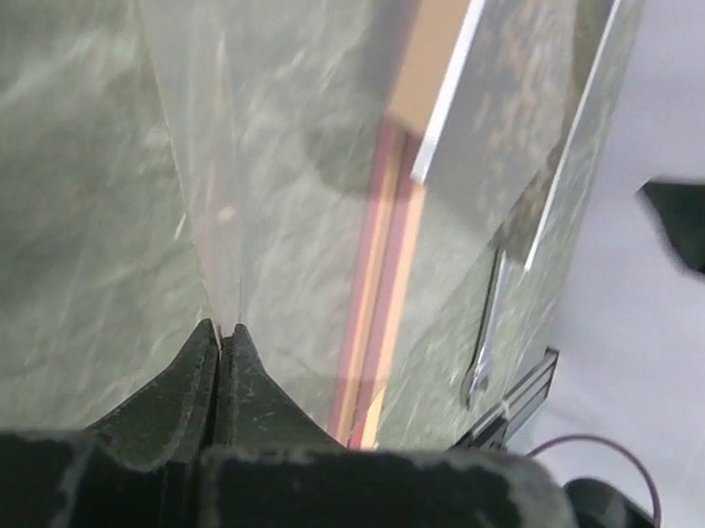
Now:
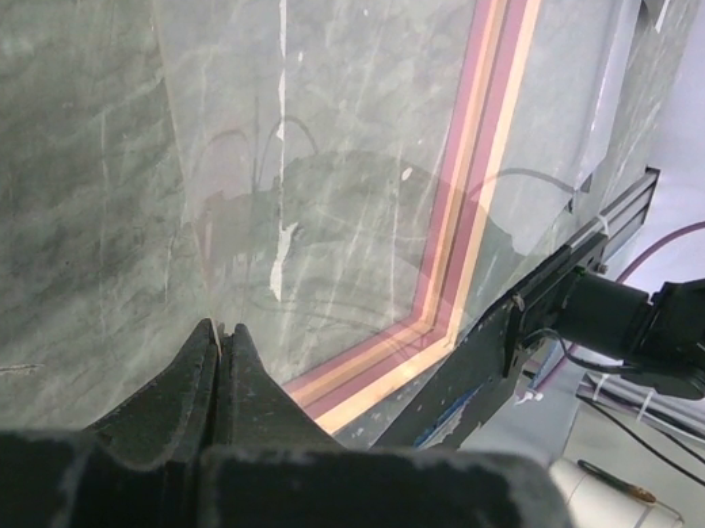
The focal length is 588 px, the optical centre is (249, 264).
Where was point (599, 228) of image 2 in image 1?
[501, 412]
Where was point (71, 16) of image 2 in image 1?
[20, 386]
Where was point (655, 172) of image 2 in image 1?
[554, 353]
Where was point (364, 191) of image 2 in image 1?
hidden
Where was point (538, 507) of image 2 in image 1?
on the gripper
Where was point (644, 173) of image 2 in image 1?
[544, 355]
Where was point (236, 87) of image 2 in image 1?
hidden
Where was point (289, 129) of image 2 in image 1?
hidden
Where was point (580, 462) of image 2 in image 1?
out of view
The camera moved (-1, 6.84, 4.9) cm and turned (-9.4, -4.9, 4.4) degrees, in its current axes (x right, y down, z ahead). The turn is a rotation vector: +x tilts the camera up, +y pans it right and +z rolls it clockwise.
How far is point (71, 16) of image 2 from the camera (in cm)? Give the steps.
Match in image 1: (20, 386)
Lens distortion: small
Corrected for the turn = (20, 386) rotated by (9.4, 4.9, -4.4) degrees = (86, 300)
Shift in y = 300 - 16 = 284 px
Pixels from centre = 300 - 264 = 36 px
Depth = (focal length * move down - pixels from centre * move ahead) / shift = (588 * 6.84 - 36 * 4.9) / 284 = (4021.92 - 176.4) / 284 = 3845.52 / 284 = 13.5 cm
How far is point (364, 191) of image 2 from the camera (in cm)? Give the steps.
Match in image 1: hidden, so can't triangulate
Depth by eye ≈ 24.6 cm
